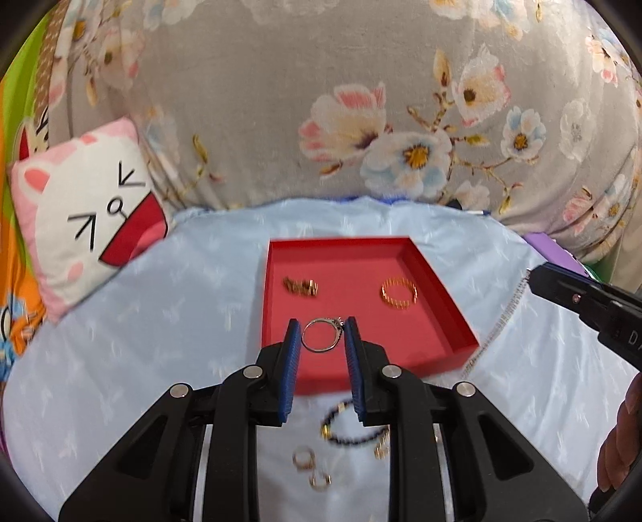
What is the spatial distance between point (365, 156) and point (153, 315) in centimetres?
50.5

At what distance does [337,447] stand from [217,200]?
0.55 metres

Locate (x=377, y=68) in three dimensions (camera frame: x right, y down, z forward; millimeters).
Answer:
(105, -360, 350)

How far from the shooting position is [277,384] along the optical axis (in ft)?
0.24

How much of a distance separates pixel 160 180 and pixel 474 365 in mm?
728

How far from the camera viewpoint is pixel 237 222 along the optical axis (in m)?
0.50

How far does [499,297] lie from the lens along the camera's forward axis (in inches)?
14.20

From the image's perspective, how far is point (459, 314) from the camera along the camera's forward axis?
0.27 metres

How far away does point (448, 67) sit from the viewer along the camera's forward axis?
32.9 centimetres

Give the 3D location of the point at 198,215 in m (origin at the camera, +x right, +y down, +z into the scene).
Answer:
(-0.292, -0.108, 0.531)

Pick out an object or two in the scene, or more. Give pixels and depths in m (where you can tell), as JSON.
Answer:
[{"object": "gold hoop", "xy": [319, 480]}, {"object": "black bead bracelet", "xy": [353, 431]}, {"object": "light blue cloth", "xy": [161, 321], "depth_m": 0.297}, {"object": "red tray", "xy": [441, 289], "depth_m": 0.315}, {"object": "gold bracelet", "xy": [398, 293]}, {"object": "chain", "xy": [504, 317]}]

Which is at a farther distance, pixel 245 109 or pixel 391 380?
pixel 245 109

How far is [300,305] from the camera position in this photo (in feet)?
1.13

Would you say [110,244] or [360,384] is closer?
[360,384]

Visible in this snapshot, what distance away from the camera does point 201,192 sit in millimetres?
524

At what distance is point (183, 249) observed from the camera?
1.363 feet

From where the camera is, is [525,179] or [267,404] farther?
[525,179]

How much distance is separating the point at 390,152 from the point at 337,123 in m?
0.13
